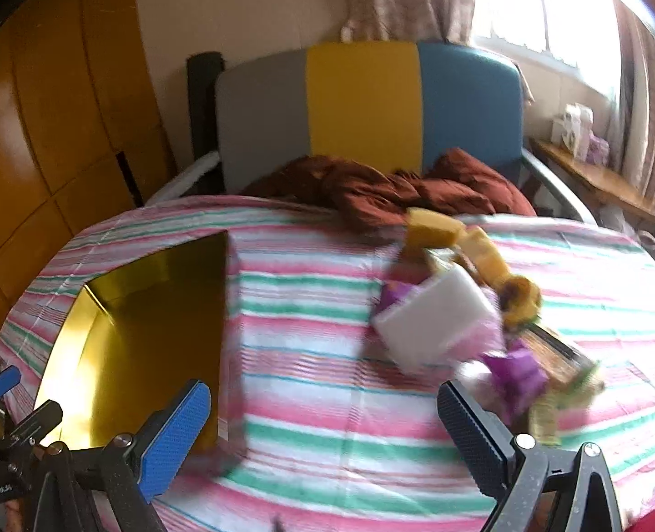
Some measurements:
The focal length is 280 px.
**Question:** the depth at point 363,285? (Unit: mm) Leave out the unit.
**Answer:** 321

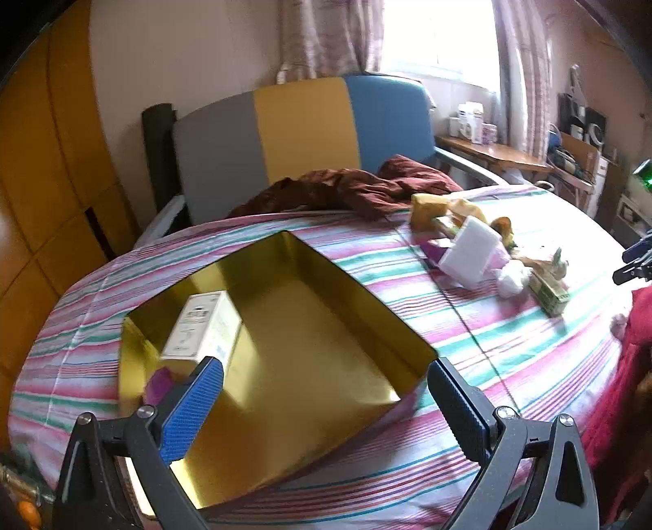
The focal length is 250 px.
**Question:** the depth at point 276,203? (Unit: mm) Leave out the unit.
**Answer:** 555

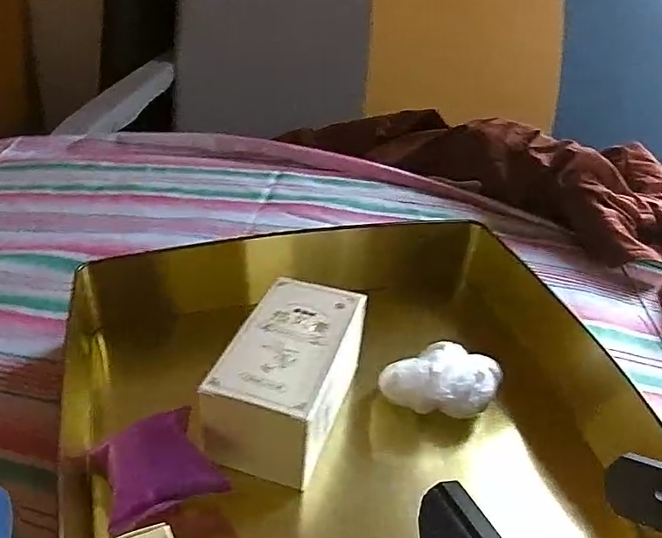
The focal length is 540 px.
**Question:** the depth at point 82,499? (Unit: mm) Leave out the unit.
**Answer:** 193

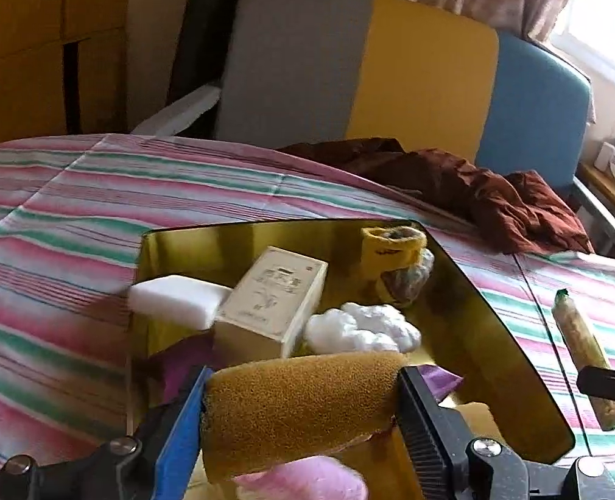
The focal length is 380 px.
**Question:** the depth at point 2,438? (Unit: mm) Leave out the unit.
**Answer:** 170

